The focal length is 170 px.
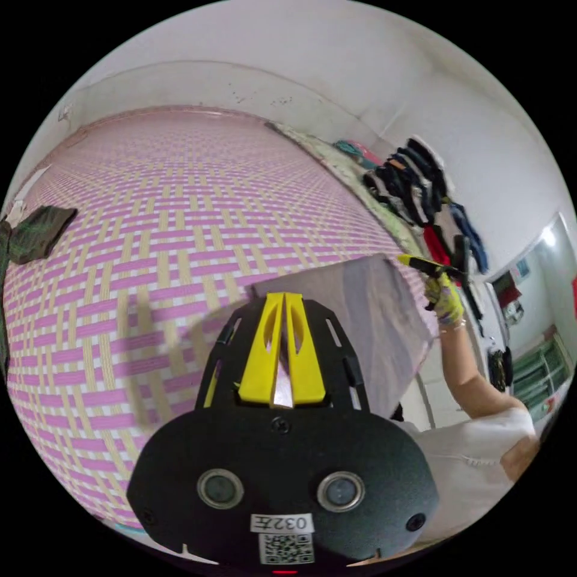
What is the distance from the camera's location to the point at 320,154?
1.049 meters

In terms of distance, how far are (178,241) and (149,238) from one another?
0.053 meters

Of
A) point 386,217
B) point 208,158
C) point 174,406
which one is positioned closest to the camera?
point 174,406

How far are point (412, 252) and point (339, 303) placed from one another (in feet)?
2.452

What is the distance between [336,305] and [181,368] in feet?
0.902

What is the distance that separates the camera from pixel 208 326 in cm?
20.4

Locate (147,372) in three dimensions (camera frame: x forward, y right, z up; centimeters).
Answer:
(14.1, -16.5, -8.9)

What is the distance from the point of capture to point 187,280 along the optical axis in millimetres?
220

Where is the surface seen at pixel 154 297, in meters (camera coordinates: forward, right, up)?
(0.186, -0.183, -0.003)

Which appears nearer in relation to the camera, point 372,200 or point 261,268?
point 261,268

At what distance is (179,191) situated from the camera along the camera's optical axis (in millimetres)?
304

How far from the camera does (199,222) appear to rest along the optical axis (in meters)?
0.283

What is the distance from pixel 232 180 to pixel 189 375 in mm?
500

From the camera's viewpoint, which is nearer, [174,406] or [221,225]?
[174,406]

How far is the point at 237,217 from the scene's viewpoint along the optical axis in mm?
333

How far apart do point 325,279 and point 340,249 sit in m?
0.159

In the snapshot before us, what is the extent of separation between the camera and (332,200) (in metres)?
0.654

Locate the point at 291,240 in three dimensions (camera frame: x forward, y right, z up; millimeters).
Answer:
(369, 3, 123)

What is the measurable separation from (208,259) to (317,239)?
0.901ft

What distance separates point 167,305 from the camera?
0.190 m

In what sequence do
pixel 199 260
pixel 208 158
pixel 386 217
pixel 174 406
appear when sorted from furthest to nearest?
pixel 386 217 > pixel 208 158 > pixel 199 260 > pixel 174 406

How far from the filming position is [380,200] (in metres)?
0.899

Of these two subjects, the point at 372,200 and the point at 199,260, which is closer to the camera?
the point at 199,260
